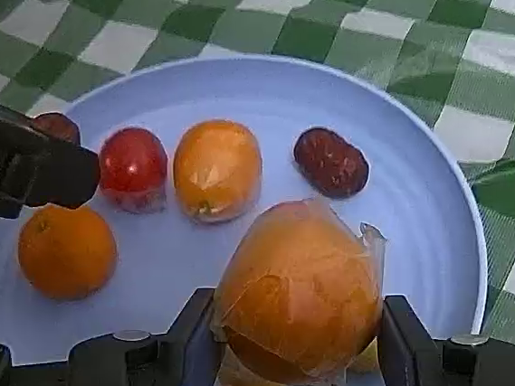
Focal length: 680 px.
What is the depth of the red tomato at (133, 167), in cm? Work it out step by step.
True span ≈ 3.4 cm
Endpoints: (133, 127), (133, 211)
Span in pixels = 211 - 127 = 84 px
Depth = focal length * true span / span in pixels = 680 * 3.4 / 84 = 27.5 cm
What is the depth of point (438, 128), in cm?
29.2
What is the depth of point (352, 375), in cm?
21.8
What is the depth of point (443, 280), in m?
0.23
